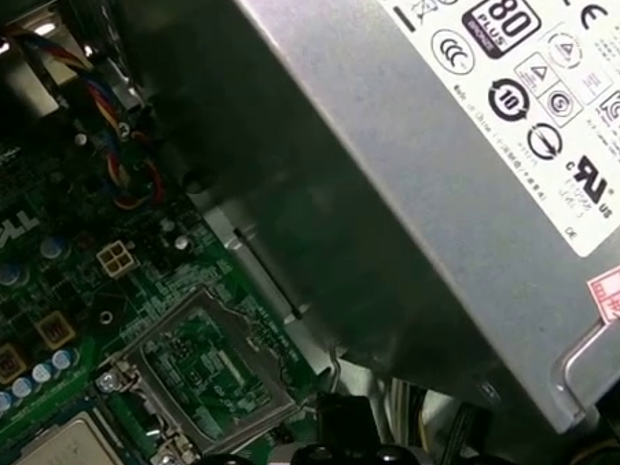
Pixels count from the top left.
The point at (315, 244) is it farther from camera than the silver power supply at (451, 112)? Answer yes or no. Yes
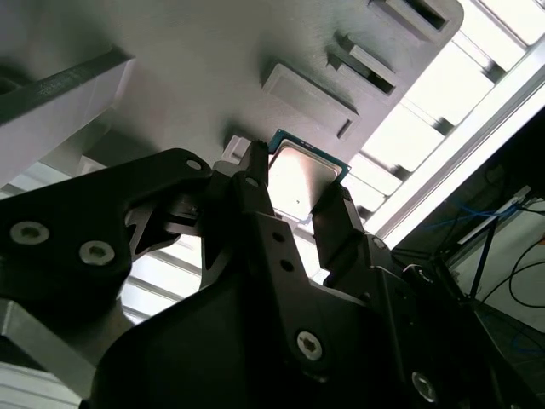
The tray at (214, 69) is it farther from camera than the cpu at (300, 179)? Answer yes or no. Yes
